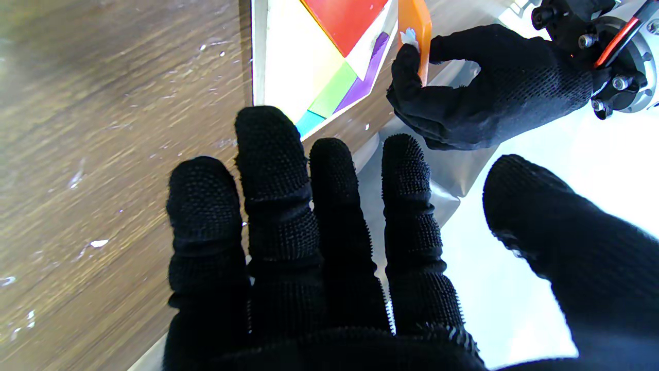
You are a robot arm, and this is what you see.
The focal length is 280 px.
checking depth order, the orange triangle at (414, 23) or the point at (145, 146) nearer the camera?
point at (145, 146)

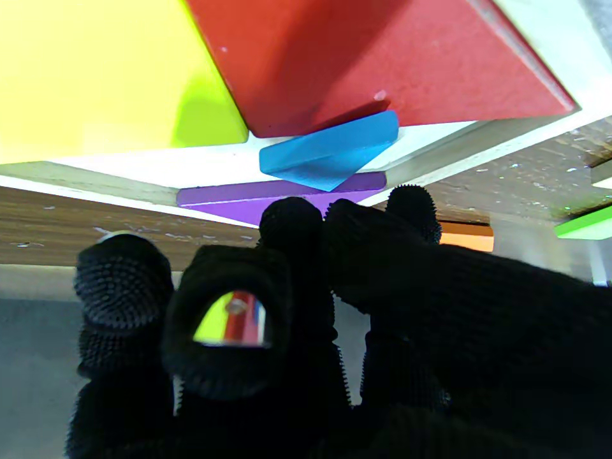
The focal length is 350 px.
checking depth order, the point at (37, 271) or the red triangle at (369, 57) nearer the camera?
red triangle at (369, 57)

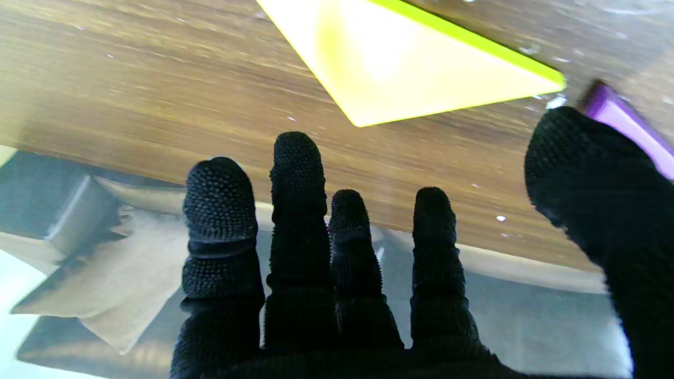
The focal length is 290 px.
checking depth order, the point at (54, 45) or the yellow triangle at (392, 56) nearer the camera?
yellow triangle at (392, 56)

